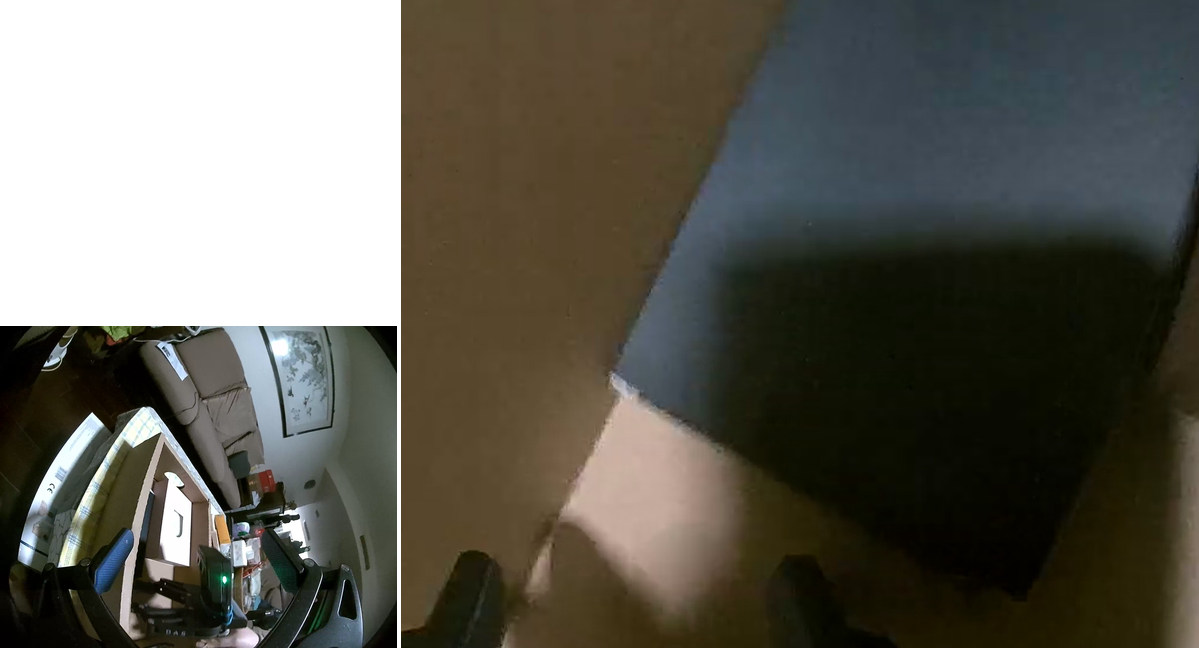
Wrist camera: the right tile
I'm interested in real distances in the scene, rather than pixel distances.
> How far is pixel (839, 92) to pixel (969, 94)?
approx. 2.4 cm
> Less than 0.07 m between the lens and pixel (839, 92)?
no
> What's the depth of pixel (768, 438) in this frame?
approx. 13.0 cm
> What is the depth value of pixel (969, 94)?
approx. 11.8 cm
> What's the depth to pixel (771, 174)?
approx. 13.1 cm
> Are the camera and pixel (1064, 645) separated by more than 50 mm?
yes
